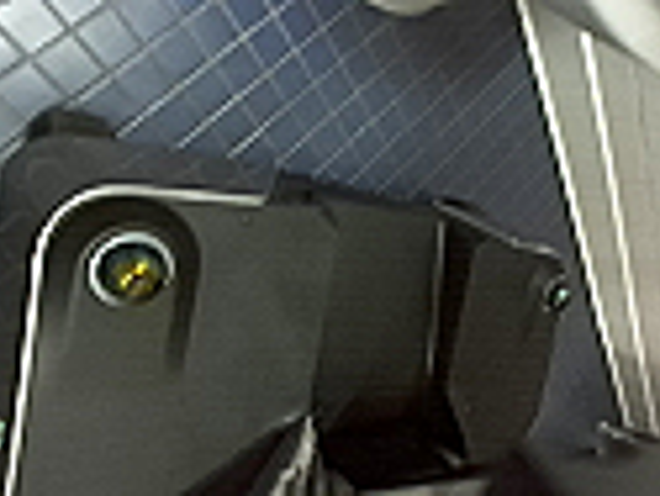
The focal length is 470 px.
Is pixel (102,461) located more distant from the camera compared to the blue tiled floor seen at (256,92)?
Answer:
No
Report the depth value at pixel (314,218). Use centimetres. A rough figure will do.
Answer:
Around 41cm
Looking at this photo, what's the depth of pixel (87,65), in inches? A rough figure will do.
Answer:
Around 21in
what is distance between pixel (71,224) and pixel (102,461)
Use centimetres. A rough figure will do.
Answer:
Around 17cm
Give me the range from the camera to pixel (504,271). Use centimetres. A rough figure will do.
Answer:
Around 56cm
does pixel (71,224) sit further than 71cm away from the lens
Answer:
No
